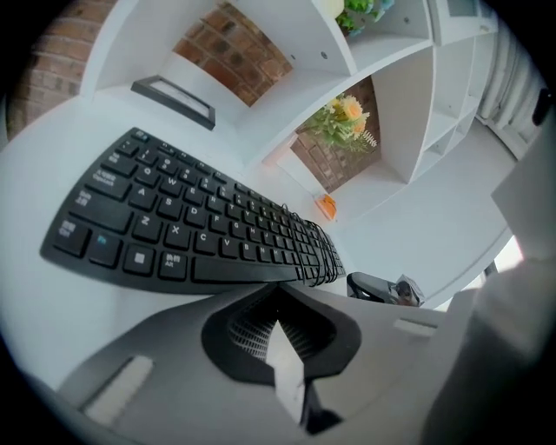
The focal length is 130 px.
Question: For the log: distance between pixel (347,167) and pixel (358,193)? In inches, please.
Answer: 8 in.

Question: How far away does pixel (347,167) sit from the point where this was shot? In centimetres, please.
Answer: 79 cm.

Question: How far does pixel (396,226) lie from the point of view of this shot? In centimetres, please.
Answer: 59 cm.

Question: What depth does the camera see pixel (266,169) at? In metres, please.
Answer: 0.35 m.

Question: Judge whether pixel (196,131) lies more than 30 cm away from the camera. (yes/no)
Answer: No.

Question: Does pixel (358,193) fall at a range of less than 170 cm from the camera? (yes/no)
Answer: Yes.

